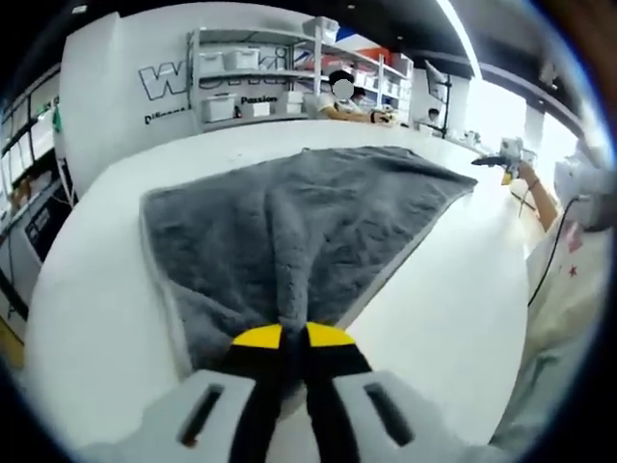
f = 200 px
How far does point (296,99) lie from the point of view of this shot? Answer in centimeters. 224.1
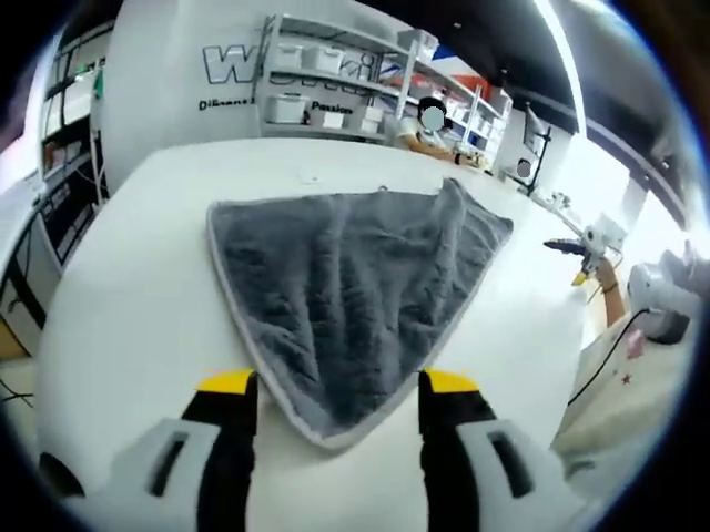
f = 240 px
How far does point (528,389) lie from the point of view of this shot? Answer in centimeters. 16.4
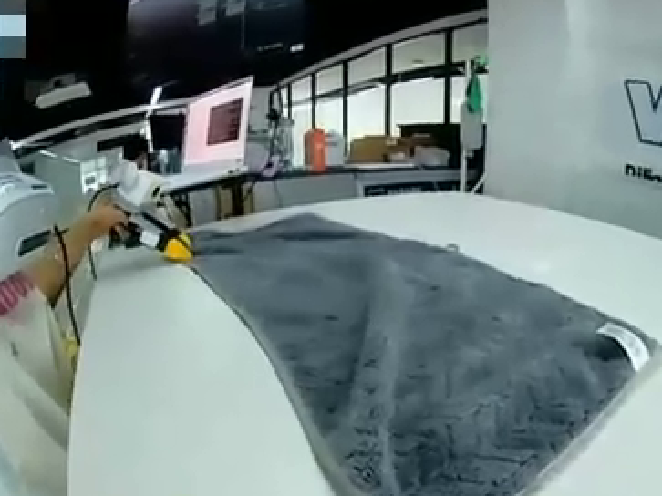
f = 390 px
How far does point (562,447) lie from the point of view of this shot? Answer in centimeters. 16.4
